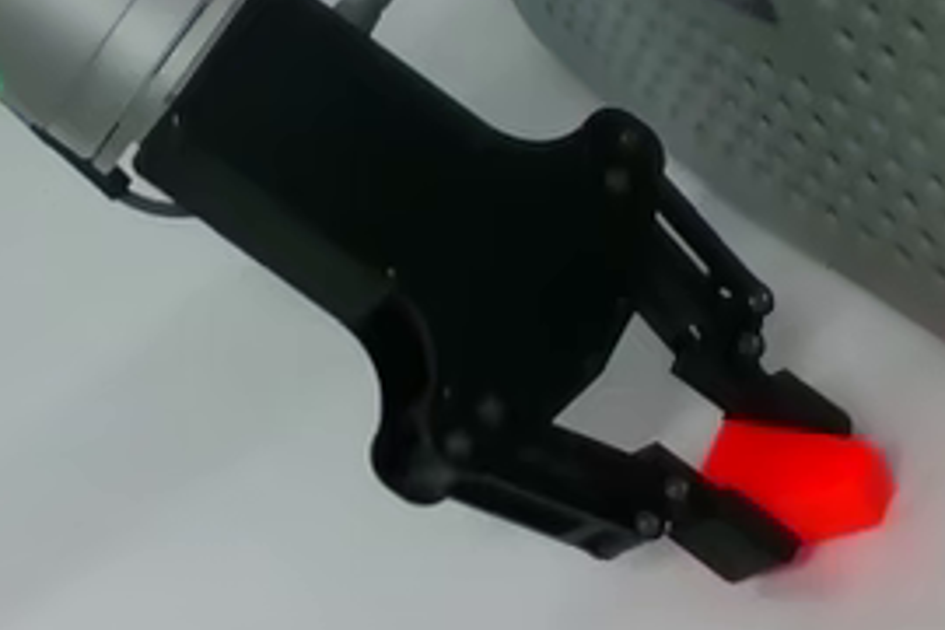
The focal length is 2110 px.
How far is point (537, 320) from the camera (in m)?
0.38
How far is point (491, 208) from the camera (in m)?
0.38
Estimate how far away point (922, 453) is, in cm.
41.6
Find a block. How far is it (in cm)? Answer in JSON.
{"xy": [796, 488], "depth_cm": 41.1}
